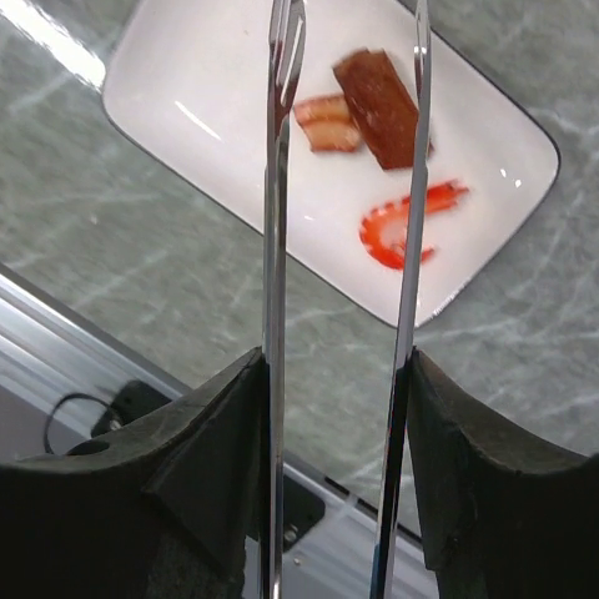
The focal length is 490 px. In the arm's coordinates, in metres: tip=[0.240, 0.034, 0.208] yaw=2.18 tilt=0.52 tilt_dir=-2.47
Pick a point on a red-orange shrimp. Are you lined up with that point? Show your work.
Red-orange shrimp: at (384, 227)
Going straight down, the gripper lands at: (358, 225)
Gap right in the picture ≈ 0.017 m
Gap up in the picture ≈ 0.000 m
Picture right, in the arm's axes = (cos(yaw), sin(yaw)) = (cos(2.18), sin(2.18)) = (-0.572, 0.820)
Picture up, in the arm's axes = (-sin(yaw), cos(yaw)) = (-0.820, -0.572)
Move = gap right × picture right + gap up × picture up = 0.017 × (-0.572, 0.820) + 0.000 × (-0.820, -0.572) = (-0.010, 0.014) m
Goal = tip + move = (0.240, 0.034) + (-0.010, 0.014) = (0.230, 0.048) m
Distance to move = √((-0.010)² + 0.014²) = 0.017 m
Lined up (within 0.02 m)? 0.017 < 0.02, so yes
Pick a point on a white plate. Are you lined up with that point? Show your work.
White plate: at (185, 90)
Going straight down, the gripper lands at: (358, 225)
Gap right in the picture ≈ -0.105 m
Gap up in the picture ≈ 0.083 m
Picture right, in the arm's axes = (cos(yaw), sin(yaw)) = (cos(2.18), sin(2.18)) = (-0.572, 0.820)
Picture up, in the arm's axes = (-sin(yaw), cos(yaw)) = (-0.820, -0.572)
Move = gap right × picture right + gap up × picture up = -0.105 × (-0.572, 0.820) + 0.083 × (-0.820, -0.572) = (-0.008, -0.134) m
Goal = tip + move = (0.240, 0.034) + (-0.008, -0.134) = (0.232, -0.100) m
Distance to move = √((-0.008)² + (-0.134)²) = 0.134 m
Lined up (within 0.02 m)? 0.134 ≥ 0.02, so no
